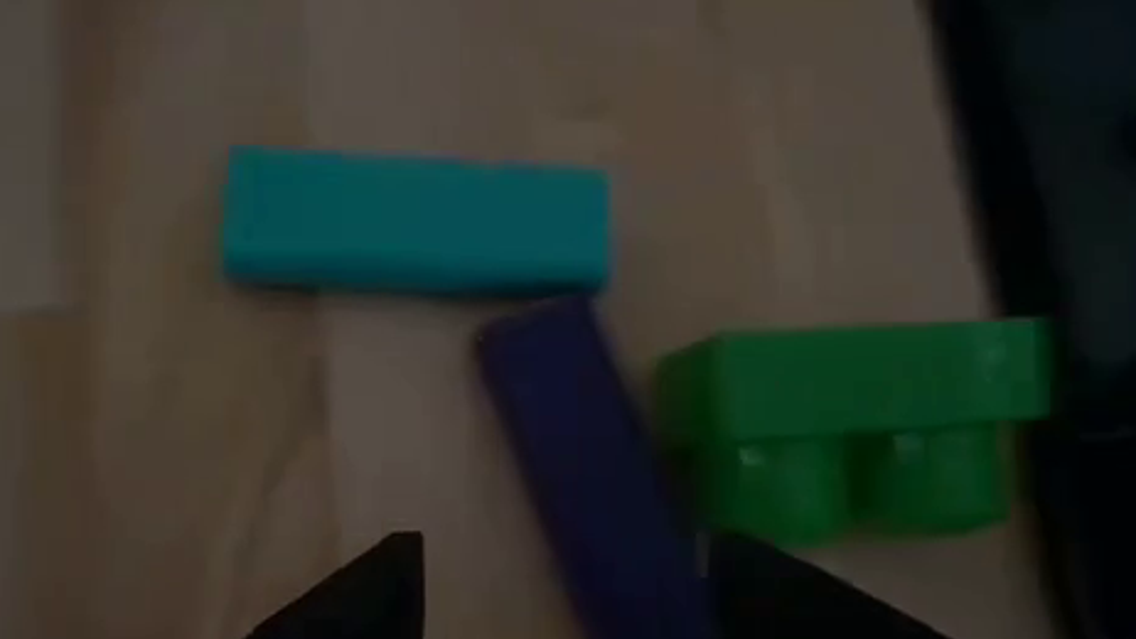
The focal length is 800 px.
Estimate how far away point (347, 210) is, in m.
0.151
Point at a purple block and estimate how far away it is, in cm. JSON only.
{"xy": [591, 490], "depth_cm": 14.9}
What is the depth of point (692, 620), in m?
0.146
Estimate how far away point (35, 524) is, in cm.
14.8
